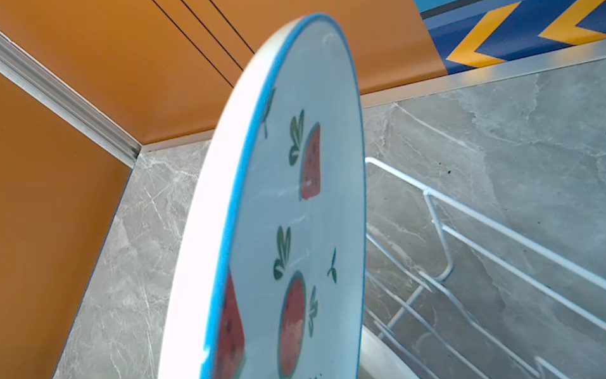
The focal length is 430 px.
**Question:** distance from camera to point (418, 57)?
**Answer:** I'd say 22 inches.

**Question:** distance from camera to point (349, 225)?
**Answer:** I'd say 7 inches.

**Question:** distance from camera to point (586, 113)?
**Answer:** I'd say 18 inches.

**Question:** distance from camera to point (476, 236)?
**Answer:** I'd say 18 inches.

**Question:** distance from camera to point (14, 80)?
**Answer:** I'd say 26 inches.

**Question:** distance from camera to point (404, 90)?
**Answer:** I'd say 23 inches.

